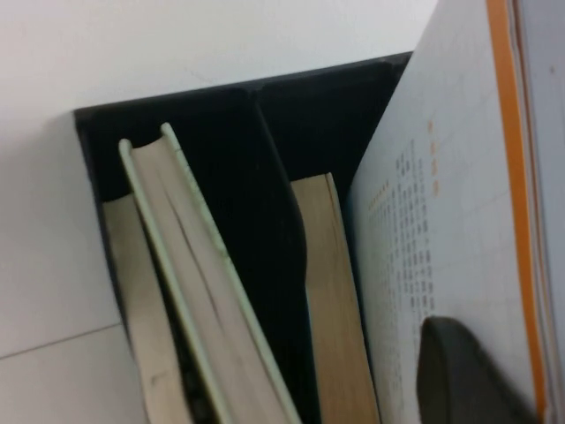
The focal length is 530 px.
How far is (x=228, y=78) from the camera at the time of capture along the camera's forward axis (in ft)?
0.89

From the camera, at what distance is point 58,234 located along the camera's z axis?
0.33 m

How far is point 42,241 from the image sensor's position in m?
0.33

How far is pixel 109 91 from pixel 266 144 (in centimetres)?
7.7

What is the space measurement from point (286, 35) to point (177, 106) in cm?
6.4

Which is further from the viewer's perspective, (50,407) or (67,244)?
(50,407)

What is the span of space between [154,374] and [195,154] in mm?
120

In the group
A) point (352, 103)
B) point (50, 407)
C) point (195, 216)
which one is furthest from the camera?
point (50, 407)

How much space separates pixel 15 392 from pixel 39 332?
0.06m

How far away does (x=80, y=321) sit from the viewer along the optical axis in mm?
452

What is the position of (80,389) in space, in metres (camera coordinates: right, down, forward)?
(-0.171, 0.147, 0.463)

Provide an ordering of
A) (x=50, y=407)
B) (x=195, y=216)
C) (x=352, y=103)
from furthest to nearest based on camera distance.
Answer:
(x=50, y=407) → (x=352, y=103) → (x=195, y=216)

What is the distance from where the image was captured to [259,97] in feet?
0.88

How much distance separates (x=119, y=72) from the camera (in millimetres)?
242

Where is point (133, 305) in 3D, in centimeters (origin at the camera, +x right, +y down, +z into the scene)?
(-6.0, 3.5, 21.9)

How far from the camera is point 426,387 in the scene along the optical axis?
0.10m

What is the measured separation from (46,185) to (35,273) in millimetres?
96

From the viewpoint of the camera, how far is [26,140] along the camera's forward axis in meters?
0.25

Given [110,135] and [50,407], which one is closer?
[110,135]

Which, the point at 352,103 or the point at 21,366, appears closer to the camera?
the point at 352,103

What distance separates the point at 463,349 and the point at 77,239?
29.5 cm

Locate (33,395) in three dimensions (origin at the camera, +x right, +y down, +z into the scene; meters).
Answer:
(-0.208, 0.149, 0.455)

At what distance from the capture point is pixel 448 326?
0.341 ft
